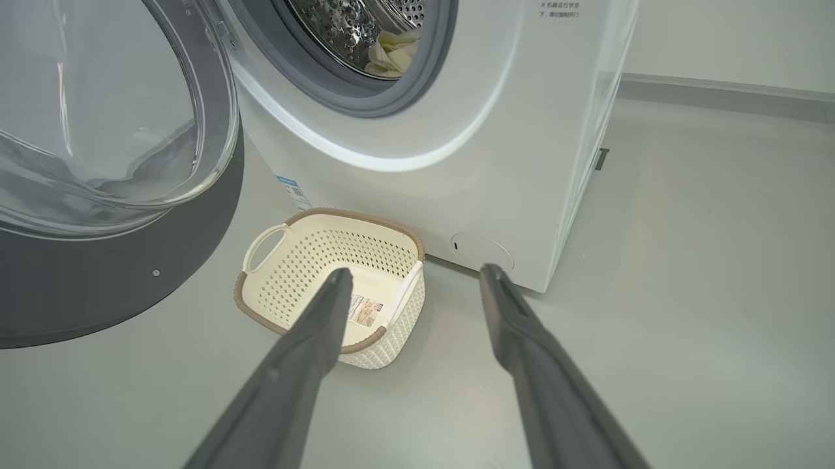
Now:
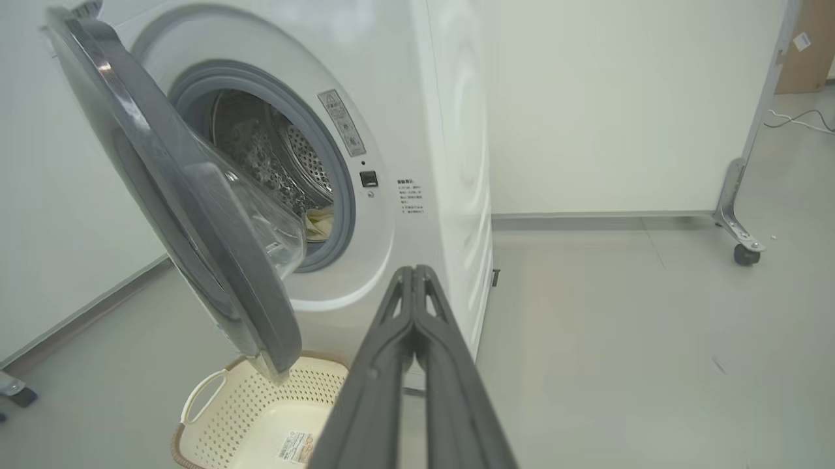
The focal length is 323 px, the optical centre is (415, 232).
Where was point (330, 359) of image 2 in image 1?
[399, 230]
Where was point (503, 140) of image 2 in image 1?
out of view
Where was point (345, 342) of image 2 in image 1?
[418, 215]
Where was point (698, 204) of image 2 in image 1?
out of view
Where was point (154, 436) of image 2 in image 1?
[224, 276]
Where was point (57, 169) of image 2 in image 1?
out of view
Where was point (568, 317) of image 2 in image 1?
[693, 220]
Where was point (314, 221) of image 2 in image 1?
[388, 50]
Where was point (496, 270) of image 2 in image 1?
[604, 148]
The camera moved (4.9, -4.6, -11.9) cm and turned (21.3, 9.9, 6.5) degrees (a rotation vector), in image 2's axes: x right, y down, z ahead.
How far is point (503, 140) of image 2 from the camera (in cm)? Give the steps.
Same point in image 1: out of view, so can't triangulate
Depth by eye ≈ 91.5 cm
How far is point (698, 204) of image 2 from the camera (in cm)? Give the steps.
Same point in image 1: out of view, so can't triangulate
Depth by eye ≈ 87.9 cm
